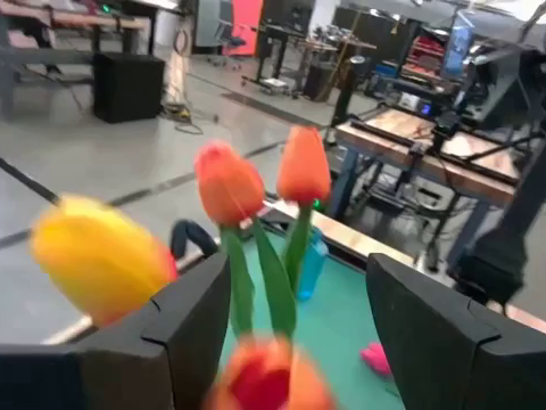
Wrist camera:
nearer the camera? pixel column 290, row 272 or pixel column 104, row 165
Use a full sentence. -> In this photo, of pixel column 290, row 272 and pixel column 104, row 165, the one closer to the camera is pixel column 290, row 272.
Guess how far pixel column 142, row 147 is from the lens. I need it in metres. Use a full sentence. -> Pixel column 142, row 147 is at a depth of 3.09 m.
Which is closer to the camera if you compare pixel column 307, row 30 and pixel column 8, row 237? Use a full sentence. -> In the depth comparison of pixel column 307, row 30 and pixel column 8, row 237, the closer one is pixel column 8, row 237.
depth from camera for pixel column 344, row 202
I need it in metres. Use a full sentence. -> The distance from the camera to pixel column 344, row 202 comes out to 1.89 m.
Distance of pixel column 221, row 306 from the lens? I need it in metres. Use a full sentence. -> The camera sees pixel column 221, row 306 at a depth of 0.09 m.
